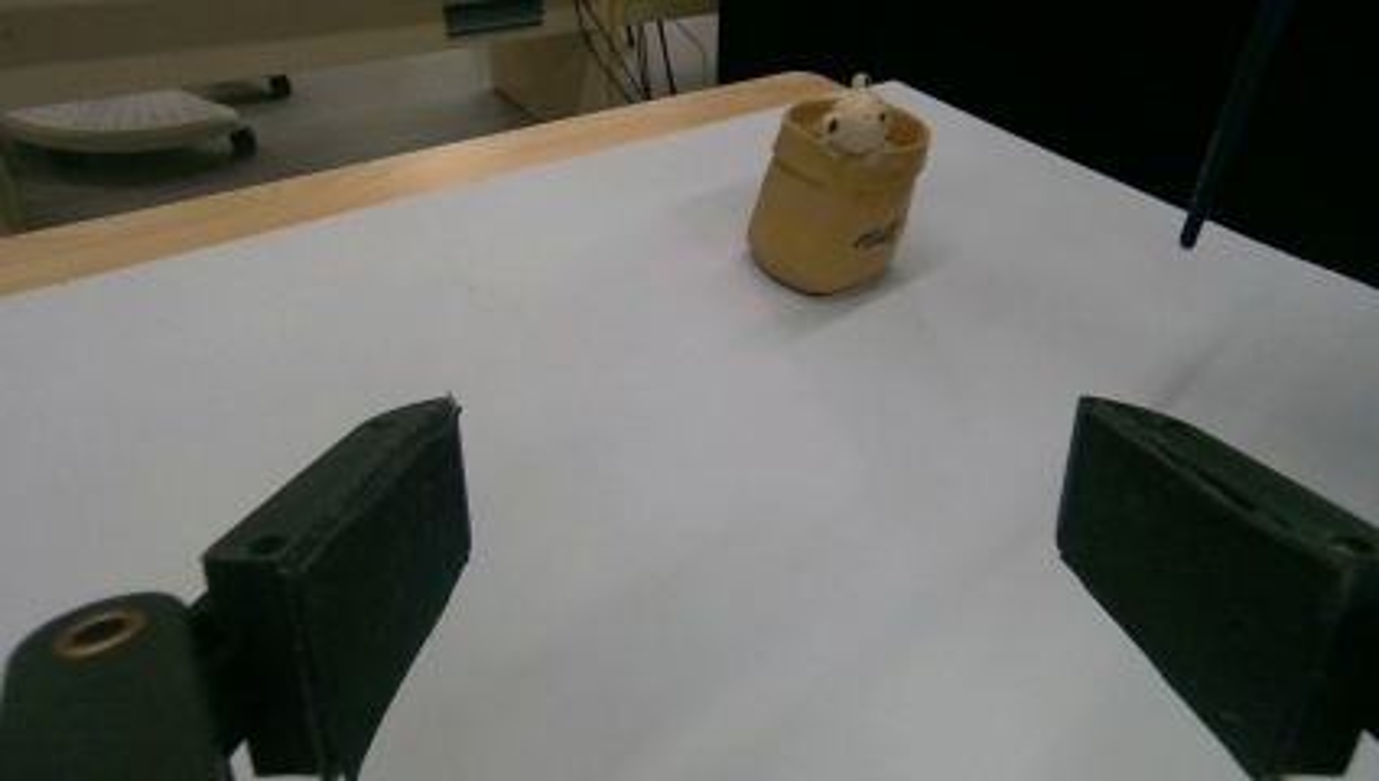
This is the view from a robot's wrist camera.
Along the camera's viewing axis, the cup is 330 millimeters out.
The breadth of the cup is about 74 millimeters.
